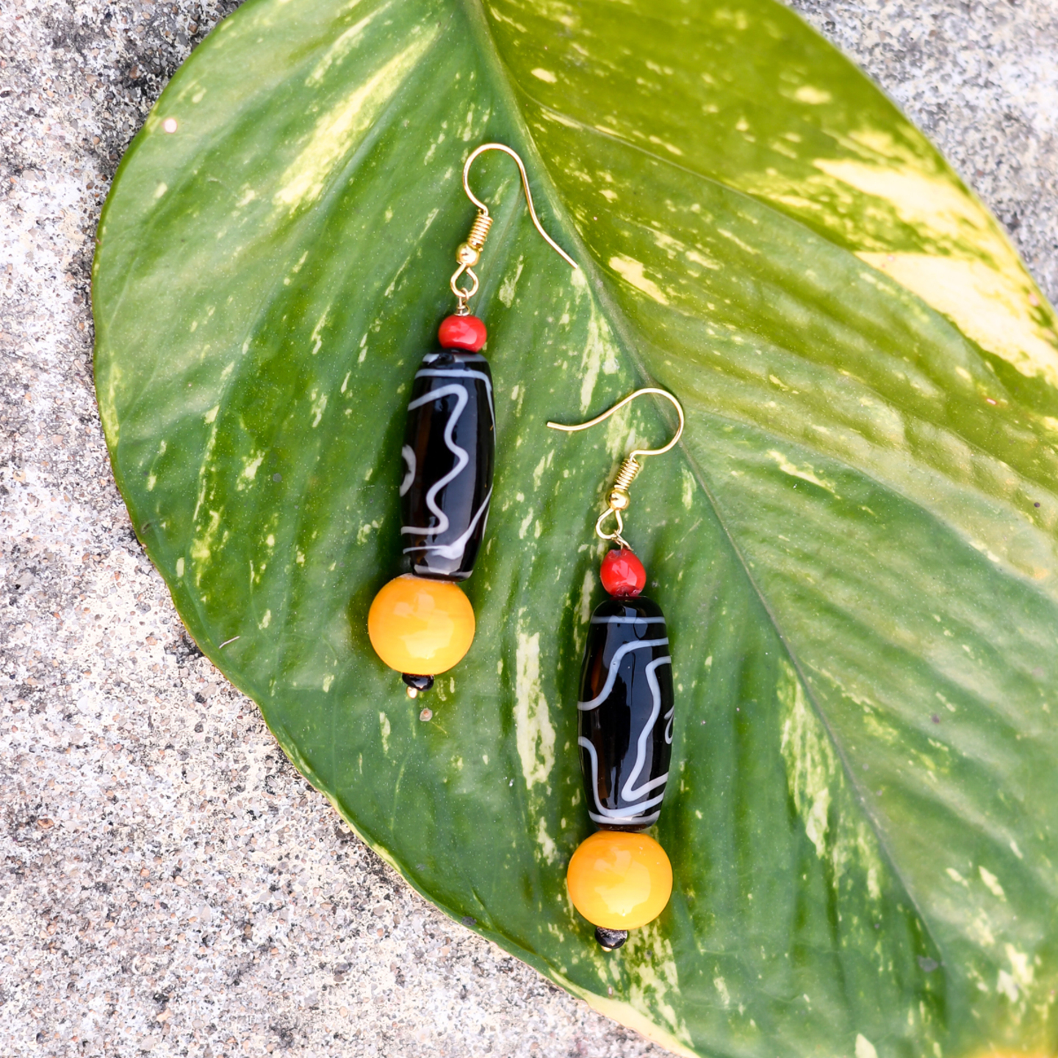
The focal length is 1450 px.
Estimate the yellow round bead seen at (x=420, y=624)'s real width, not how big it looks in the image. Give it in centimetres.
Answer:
1.4cm
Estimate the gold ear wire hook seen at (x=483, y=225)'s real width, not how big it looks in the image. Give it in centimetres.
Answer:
1.5cm
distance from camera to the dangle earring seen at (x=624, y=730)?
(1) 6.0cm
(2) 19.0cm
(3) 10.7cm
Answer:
2
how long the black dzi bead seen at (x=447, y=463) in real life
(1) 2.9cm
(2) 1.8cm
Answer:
1
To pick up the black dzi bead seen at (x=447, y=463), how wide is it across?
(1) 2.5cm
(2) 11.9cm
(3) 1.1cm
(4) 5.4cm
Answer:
3
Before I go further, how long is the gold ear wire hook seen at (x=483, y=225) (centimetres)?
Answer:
2.3cm
